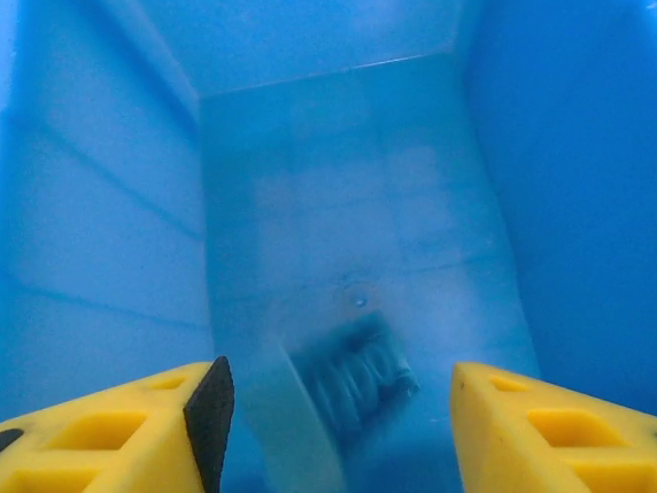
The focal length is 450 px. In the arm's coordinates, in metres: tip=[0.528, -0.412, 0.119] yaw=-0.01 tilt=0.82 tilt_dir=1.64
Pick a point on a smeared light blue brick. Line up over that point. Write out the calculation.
Smeared light blue brick: at (354, 376)
Where the gripper would land: (355, 390)
Offset right in the image ≈ 0.000 m
Offset up in the image ≈ 0.005 m
Image right, in the arm's axes = (cos(yaw), sin(yaw)) = (cos(-0.01), sin(-0.01)) = (1.000, -0.010)
Image up, in the arm's axes = (-sin(yaw), cos(yaw)) = (0.010, 1.000)
Move = offset right × image right + offset up × image up = 0.000 × (1.000, -0.010) + 0.005 × (0.010, 1.000) = (0.000, 0.005) m
Target = tip + move = (0.528, -0.412) + (0.000, 0.005) = (0.528, -0.407) m
Distance to move = √(0.000² + 0.005²) = 0.005 m
Lined up before moving (within 0.02 m)? 0.005 < 0.02, so yes
